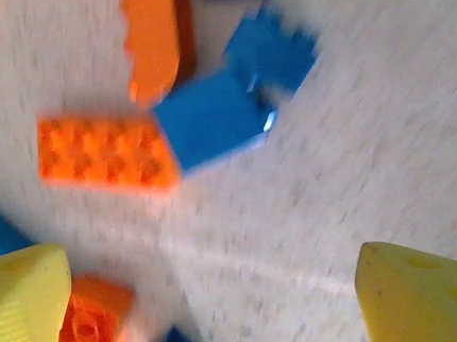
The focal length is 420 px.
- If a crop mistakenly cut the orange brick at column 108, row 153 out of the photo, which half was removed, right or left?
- Left.
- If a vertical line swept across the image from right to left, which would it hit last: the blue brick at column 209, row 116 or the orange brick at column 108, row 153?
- The orange brick.
